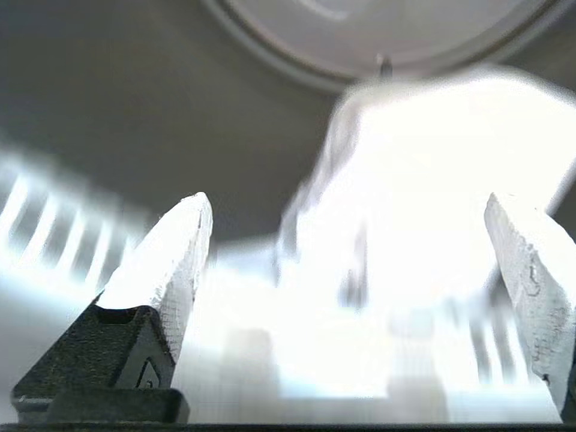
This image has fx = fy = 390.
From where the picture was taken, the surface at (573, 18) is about 52.7 cm away.
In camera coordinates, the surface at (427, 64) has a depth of 60.2 cm.
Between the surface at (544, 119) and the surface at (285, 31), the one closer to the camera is the surface at (544, 119).
